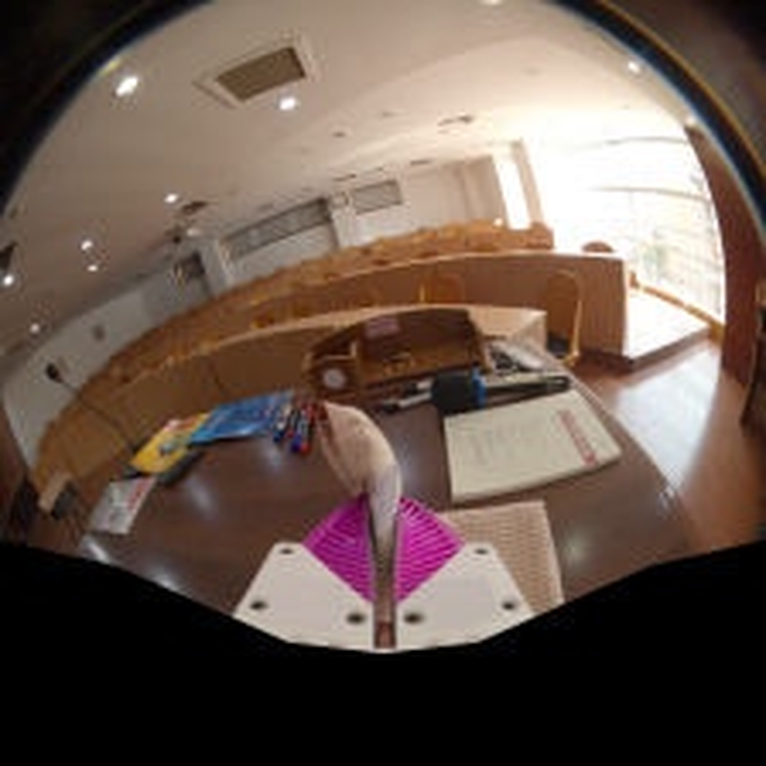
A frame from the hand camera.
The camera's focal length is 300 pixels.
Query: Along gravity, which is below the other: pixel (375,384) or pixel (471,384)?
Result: pixel (375,384)
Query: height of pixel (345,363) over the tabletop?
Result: around 85 mm
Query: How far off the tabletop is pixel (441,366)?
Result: around 27 mm
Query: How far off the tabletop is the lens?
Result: around 324 mm
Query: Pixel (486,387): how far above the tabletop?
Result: around 36 mm
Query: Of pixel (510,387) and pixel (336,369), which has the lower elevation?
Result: pixel (510,387)
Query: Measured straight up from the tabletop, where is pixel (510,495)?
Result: around 0 mm
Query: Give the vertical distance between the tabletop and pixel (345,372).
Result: around 66 mm
